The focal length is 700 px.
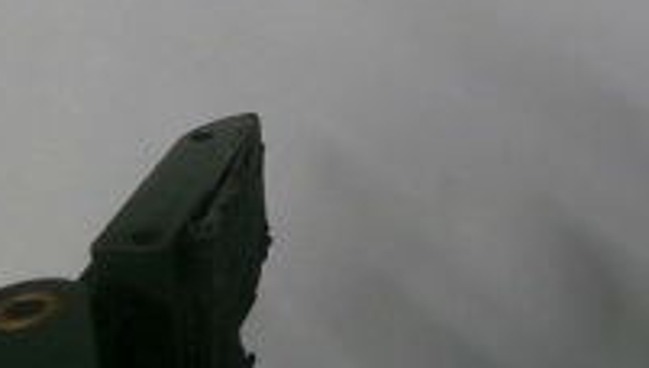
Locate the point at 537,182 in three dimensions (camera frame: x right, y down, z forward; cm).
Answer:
(4.0, 0.0, 12.7)

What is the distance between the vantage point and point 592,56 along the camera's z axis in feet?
0.437

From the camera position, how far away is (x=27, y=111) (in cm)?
14.2

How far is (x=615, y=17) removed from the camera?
13.5cm

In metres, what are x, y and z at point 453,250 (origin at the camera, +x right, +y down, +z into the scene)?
(0.023, 0.012, 0.125)

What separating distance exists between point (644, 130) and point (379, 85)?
52mm

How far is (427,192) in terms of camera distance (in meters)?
0.129

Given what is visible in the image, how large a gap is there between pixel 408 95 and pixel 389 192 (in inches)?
0.78

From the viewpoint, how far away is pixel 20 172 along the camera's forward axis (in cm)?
13.9

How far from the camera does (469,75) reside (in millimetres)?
135

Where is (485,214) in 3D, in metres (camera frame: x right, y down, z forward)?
(0.030, 0.006, 0.126)

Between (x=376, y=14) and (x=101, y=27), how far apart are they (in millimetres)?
56

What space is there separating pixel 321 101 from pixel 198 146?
5.1cm

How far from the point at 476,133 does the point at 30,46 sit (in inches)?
3.58

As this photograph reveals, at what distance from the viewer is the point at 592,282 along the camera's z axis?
12.1cm

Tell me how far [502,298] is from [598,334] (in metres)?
0.017

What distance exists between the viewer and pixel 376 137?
0.436 ft

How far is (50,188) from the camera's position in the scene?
13.7 centimetres
